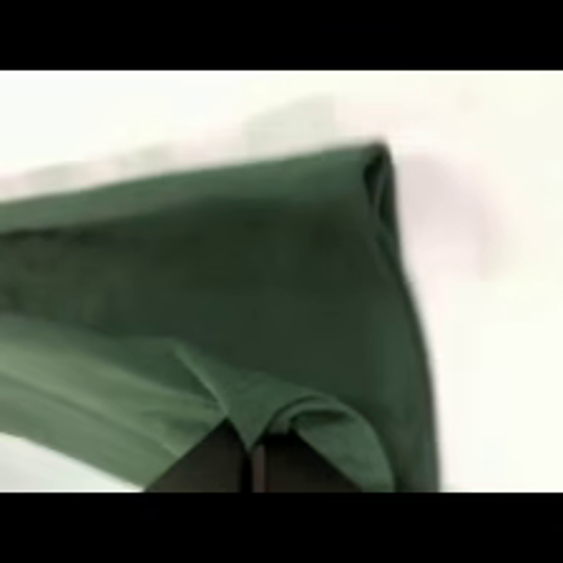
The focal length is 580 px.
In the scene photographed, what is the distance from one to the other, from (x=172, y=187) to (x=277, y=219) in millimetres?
58

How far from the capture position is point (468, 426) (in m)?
0.20

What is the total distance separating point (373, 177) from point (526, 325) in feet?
0.22

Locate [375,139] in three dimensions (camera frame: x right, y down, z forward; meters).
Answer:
(0.042, -0.055, 0.184)

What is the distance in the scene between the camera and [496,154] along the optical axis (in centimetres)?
16.3

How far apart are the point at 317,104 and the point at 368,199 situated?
3.7 centimetres

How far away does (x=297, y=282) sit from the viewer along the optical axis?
0.696ft

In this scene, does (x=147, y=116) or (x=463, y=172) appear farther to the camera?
(x=147, y=116)

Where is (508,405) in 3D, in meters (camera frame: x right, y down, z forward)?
(0.086, 0.030, 0.187)

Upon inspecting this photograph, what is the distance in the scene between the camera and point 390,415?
20.5 centimetres

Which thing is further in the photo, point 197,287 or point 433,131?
point 197,287

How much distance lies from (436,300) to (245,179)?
0.272ft

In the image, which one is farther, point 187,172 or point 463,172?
point 187,172

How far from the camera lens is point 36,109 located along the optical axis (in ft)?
0.95

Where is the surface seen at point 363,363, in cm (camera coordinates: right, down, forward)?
(4.2, 1.8, 20.4)

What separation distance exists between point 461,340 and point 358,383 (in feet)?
0.12

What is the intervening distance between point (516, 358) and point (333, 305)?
62mm

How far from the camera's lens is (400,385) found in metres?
0.20

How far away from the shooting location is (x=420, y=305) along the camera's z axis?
195 millimetres

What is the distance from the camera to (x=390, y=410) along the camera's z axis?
0.20 metres

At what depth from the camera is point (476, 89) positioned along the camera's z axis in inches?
6.31
